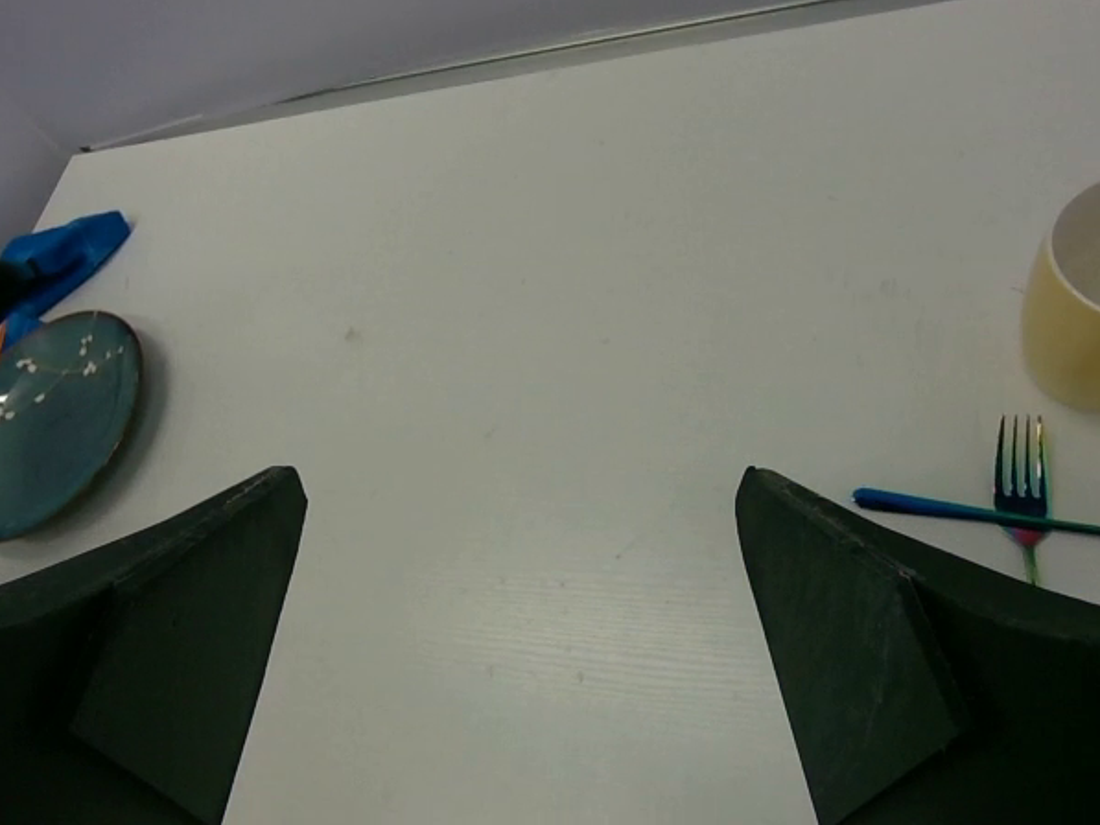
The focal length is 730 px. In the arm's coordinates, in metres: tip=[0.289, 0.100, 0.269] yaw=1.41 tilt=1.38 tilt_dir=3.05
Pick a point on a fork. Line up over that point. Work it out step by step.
Fork: pixel (1021, 474)
Spot straight below the gripper: (704, 662)
Offset right in the image: about 0.165 m
Offset up in the image: about 0.078 m
Image right, in the arm's axes = (cos(yaw), sin(yaw)) = (cos(1.41), sin(1.41)) = (0.160, 0.987)
Image up, in the arm's axes = (-sin(yaw), cos(yaw)) = (-0.987, 0.160)
Move = offset right * image right + offset up * image up = 0.165 * (0.160, 0.987) + 0.078 * (-0.987, 0.160) = (-0.051, 0.175) m
New position = tip + move = (0.289, 0.100) + (-0.051, 0.175) = (0.238, 0.275) m
Length of the move = sqrt((-0.051)^2 + 0.175^2) = 0.182 m
Lined up before moving (within 0.02 m)? 0.182 >= 0.02, so no
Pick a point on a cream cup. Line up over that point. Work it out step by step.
Cream cup: pixel (1073, 317)
Spot straight below the gripper: (704, 662)
Offset right in the image: about 0.178 m
Offset up in the image: about 0.115 m
Image right, in the arm's axes = (cos(yaw), sin(yaw)) = (cos(1.41), sin(1.41)) = (0.160, 0.987)
Image up, in the arm's axes = (-sin(yaw), cos(yaw)) = (-0.987, 0.160)
Move = offset right * image right + offset up * image up = 0.178 * (0.160, 0.987) + 0.115 * (-0.987, 0.160) = (-0.085, 0.194) m
New position = tip + move = (0.289, 0.100) + (-0.085, 0.194) = (0.204, 0.294) m
Length of the move = sqrt((-0.085)^2 + 0.194^2) = 0.212 m
Lined up before moving (within 0.02 m)? 0.212 >= 0.02, so no
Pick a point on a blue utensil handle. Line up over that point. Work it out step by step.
Blue utensil handle: pixel (955, 511)
Spot straight below the gripper: (704, 662)
Offset right in the image: about 0.131 m
Offset up in the image: about 0.064 m
Image right, in the arm's axes = (cos(yaw), sin(yaw)) = (cos(1.41), sin(1.41)) = (0.160, 0.987)
Image up, in the arm's axes = (-sin(yaw), cos(yaw)) = (-0.987, 0.160)
Move = offset right * image right + offset up * image up = 0.131 * (0.160, 0.987) + 0.064 * (-0.987, 0.160) = (-0.042, 0.140) m
New position = tip + move = (0.289, 0.100) + (-0.042, 0.140) = (0.247, 0.240) m
Length of the move = sqrt((-0.042)^2 + 0.140^2) = 0.146 m
Lined up before moving (within 0.02 m)? 0.146 >= 0.02, so no
